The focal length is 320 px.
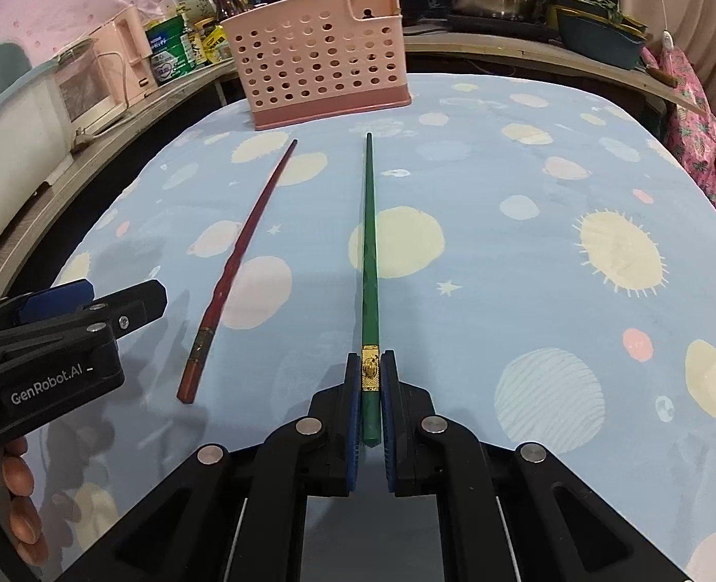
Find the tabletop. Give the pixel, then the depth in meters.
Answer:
(551,227), 0.158 meters

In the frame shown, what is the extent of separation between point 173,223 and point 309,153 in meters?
0.13

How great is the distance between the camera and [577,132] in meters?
0.23

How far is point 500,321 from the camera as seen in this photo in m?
0.13

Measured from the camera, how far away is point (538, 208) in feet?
0.55

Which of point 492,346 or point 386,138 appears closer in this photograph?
point 492,346

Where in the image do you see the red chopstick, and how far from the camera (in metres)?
[229, 271], 0.177 metres

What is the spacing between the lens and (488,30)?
51.2 cm

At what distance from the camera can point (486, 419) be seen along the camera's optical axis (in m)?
0.11

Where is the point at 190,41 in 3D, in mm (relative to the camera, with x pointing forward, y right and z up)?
(629, -509, 729)

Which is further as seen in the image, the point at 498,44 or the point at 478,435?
the point at 498,44

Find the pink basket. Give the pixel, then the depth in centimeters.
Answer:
(318, 57), 25.9 centimeters

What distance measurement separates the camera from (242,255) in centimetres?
18.6

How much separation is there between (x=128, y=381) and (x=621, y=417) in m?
0.25

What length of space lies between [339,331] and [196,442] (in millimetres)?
85

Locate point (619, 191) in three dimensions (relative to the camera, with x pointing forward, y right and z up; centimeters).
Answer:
(16.8, 19.1, 7.3)

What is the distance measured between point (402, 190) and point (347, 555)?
0.653ft

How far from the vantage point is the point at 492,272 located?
147mm

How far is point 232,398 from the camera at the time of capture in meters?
0.13

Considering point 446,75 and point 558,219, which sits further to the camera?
point 446,75
